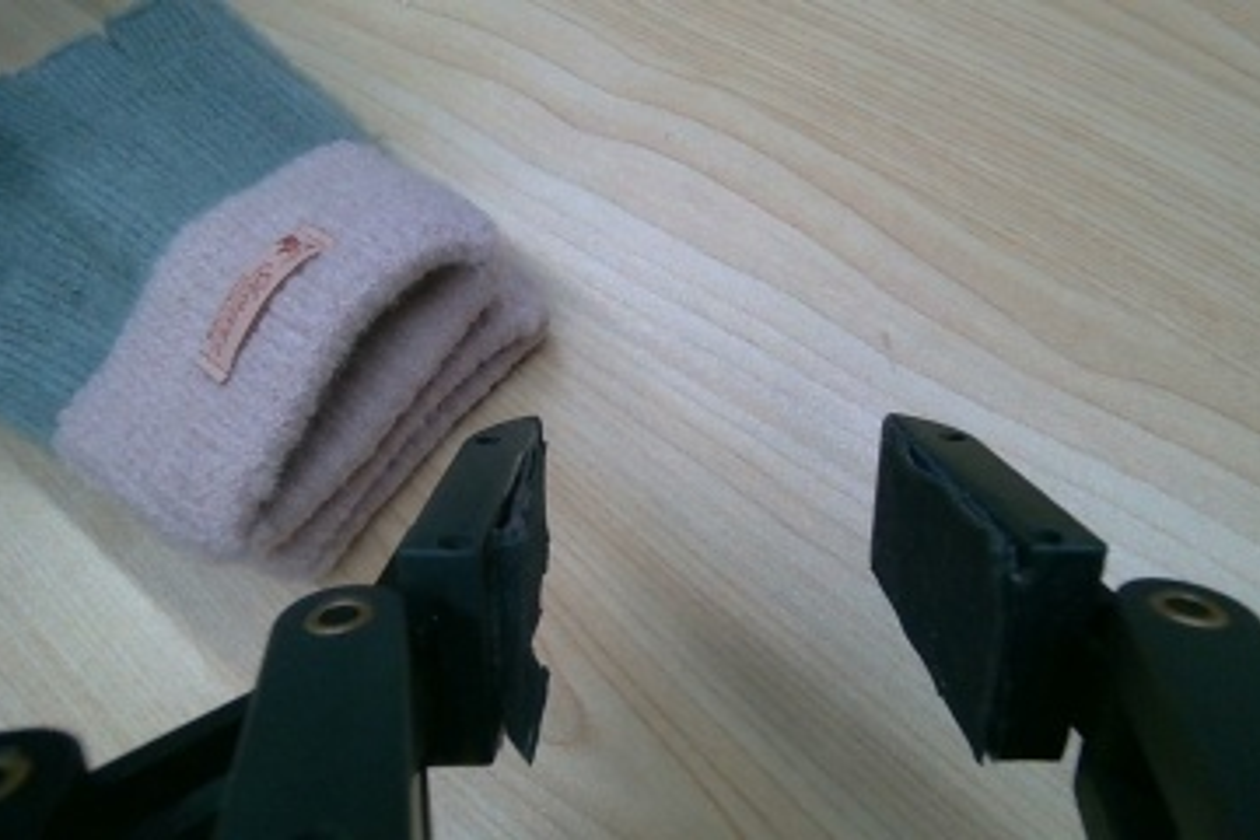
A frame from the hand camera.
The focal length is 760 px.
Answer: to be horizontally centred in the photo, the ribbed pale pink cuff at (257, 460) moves right.
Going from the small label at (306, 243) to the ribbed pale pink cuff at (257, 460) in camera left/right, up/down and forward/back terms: 0.4 centimetres left, 3.8 centimetres down and 0.9 centimetres back.
